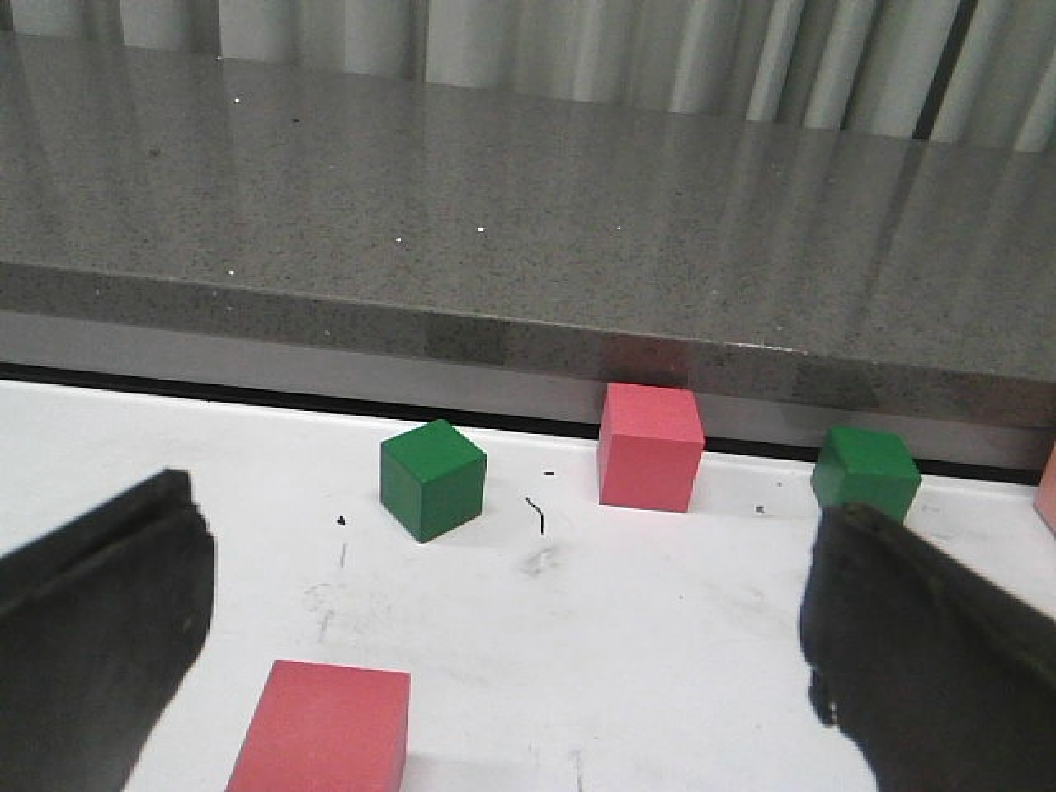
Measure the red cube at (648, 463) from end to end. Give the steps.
Physical size ≈ 7.9 cm
Edges: (645, 506), (656, 388)
Size in the image = √((656 - 645)² + (506 - 388)²) = 119 px
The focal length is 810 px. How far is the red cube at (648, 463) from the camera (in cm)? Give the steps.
Depth = focal length × physical size / size in the image = 810 × 7.9 / 119 = 53.8 cm
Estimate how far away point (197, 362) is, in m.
0.590
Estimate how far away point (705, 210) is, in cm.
76.9
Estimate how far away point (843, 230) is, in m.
0.760
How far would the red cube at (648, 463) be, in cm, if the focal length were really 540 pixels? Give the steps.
Depth = focal length × physical size / size in the image = 540 × 7.9 / 119 = 35.8 cm
